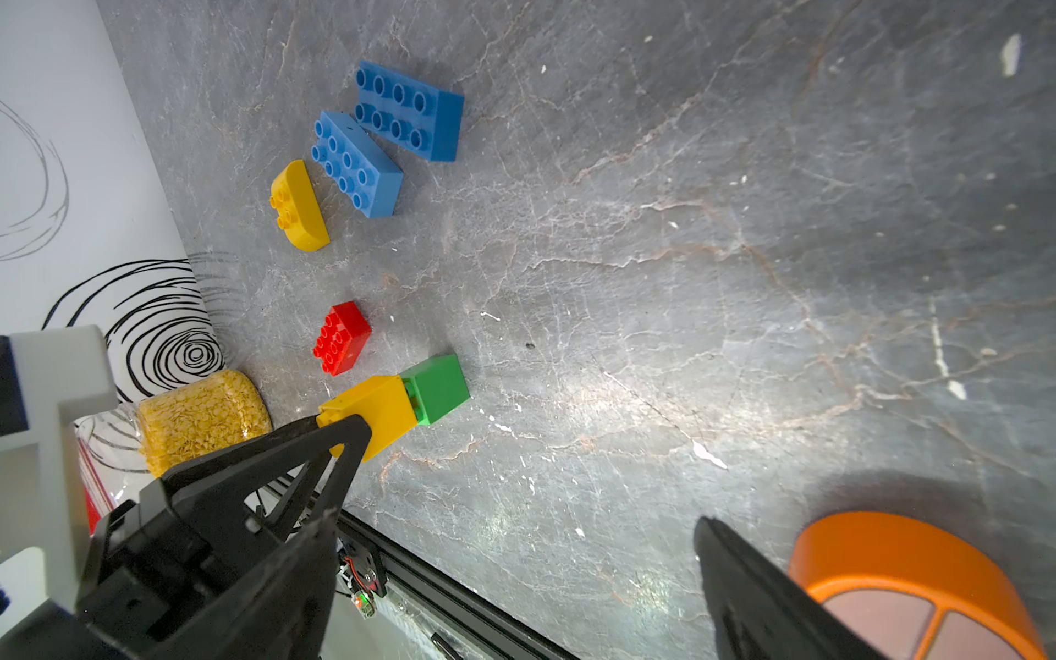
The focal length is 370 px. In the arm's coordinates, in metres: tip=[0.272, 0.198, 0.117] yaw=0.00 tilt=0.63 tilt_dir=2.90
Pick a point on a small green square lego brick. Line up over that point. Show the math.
Small green square lego brick: pixel (434, 381)
Going straight down, the gripper lands at: (650, 379)
Offset right in the image: about -0.128 m
Offset up in the image: about -0.028 m
Image right, in the arm's axes = (cos(yaw), sin(yaw)) = (cos(0.00), sin(0.00)) = (1.000, 0.000)
Image up, in the arm's axes = (-sin(yaw), cos(yaw)) = (0.000, 1.000)
Move = offset right * image right + offset up * image up = -0.128 * (1.000, 0.000) + (-0.028) * (0.000, 1.000) = (-0.128, -0.028) m
New position = tip + move = (0.272, 0.198) + (-0.128, -0.028) = (0.144, 0.170) m
Length of the move = sqrt((-0.128)^2 + (-0.028)^2) = 0.131 m
Lined up already (within 0.02 m)? 0.131 >= 0.02, so no
